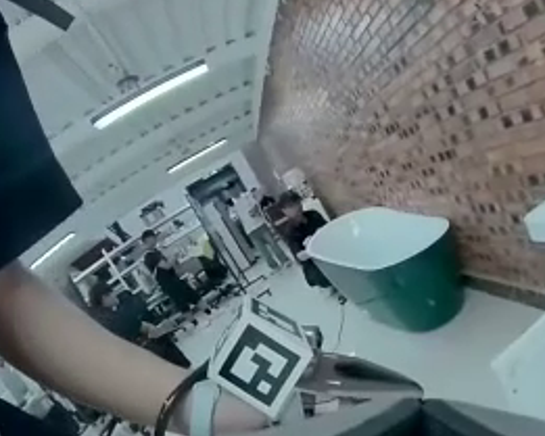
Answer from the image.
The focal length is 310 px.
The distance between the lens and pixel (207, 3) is 2953 millimetres.
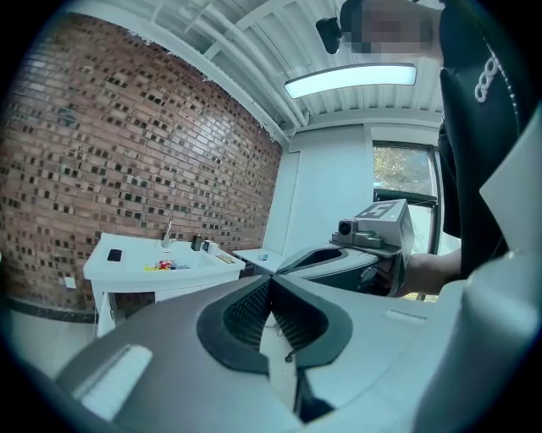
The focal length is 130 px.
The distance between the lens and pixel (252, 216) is 1760 millimetres.
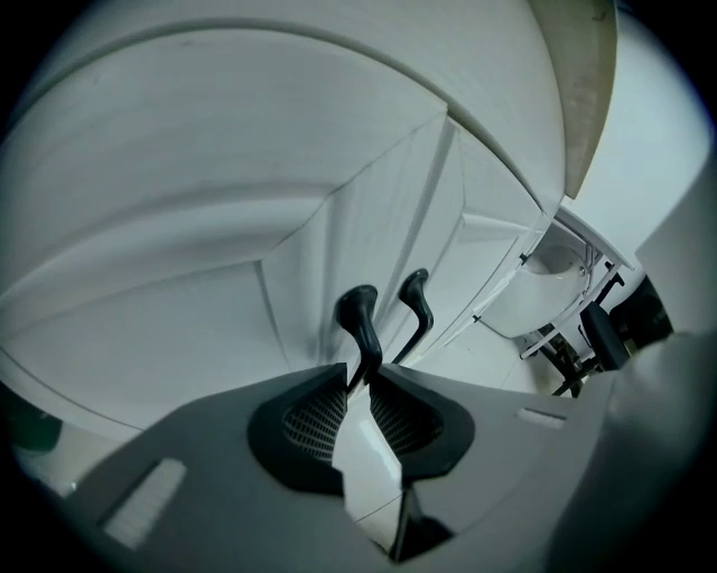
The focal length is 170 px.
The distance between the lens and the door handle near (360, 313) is 98 millimetres.
